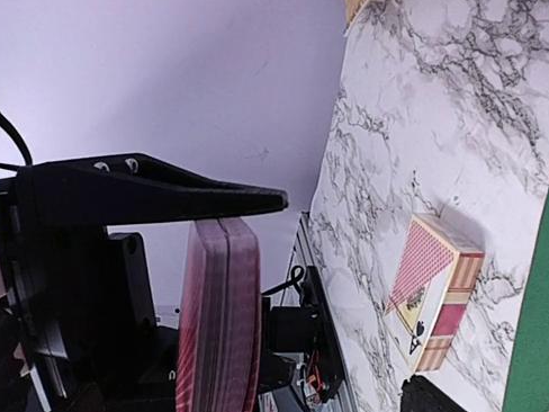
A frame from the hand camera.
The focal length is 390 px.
[INFO] the deck at [221, 337]/the point at [296, 119] farther from lens: the point at [296, 119]
[INFO] sensor-to-point at [23, 12] distance: 43.0 centimetres
[INFO] more remote of the point at [536, 92] and the point at [111, 87]: the point at [111, 87]
[INFO] depth reading for the point at [236, 197]: 11.8 centimetres
